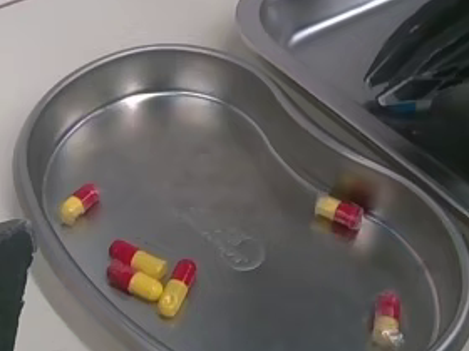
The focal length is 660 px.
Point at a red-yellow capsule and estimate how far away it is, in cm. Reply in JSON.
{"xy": [185, 273], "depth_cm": 22.3}
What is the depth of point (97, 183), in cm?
25.8
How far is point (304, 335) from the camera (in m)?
0.21
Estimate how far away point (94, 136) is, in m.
0.27
